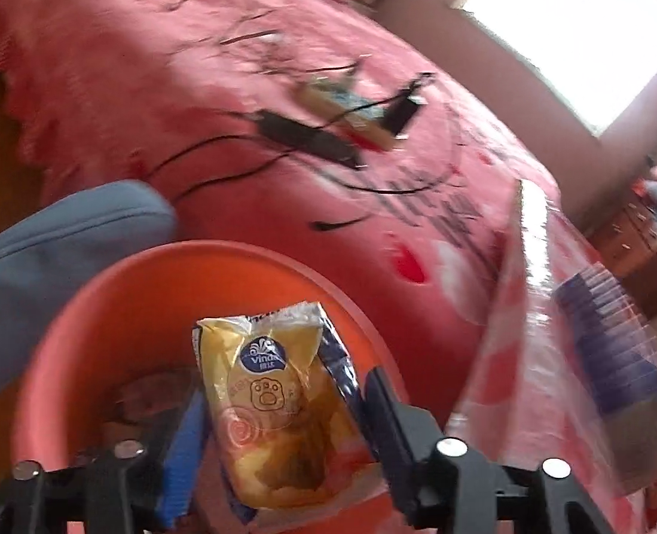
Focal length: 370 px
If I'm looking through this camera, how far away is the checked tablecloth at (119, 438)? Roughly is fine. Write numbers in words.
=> Not in this picture
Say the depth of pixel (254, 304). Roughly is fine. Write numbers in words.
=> Ten inches
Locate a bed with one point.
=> (189, 75)
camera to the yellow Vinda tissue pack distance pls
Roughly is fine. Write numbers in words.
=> Four inches
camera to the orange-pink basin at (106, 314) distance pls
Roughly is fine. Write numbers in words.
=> Six inches
